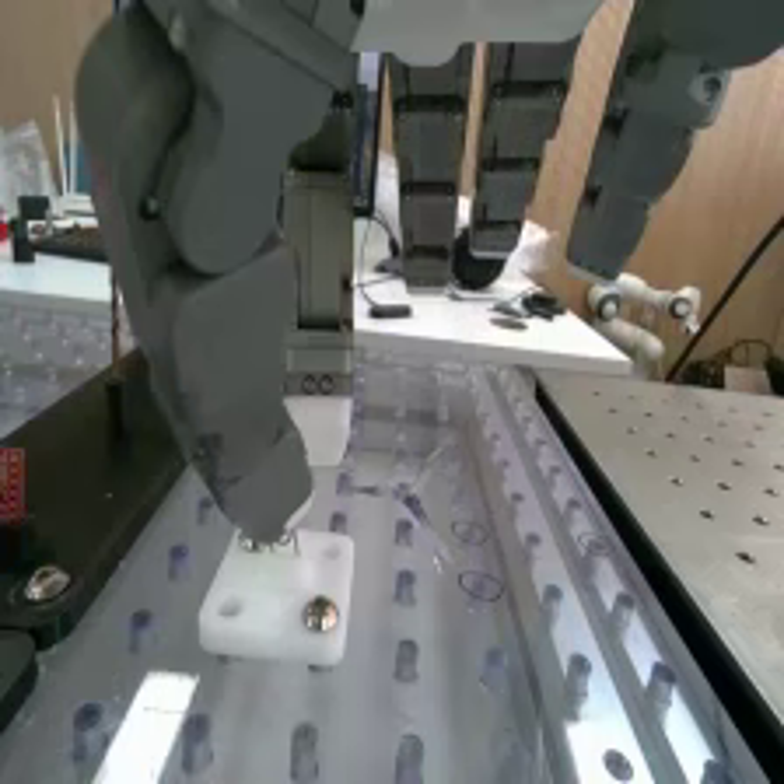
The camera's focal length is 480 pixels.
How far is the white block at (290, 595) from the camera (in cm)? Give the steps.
True size ≈ 3.9 cm
Edge pixels: (210, 586), (349, 602)
Size in the image = sqrt((349 - 210)^2 + (602 - 586)^2) = 140 px
Depth = focal length * true size / size in the image = 480 * 3.9 / 140 = 13.4 cm
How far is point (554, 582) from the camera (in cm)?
16.3
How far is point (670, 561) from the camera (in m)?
0.18
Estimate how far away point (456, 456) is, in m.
0.23
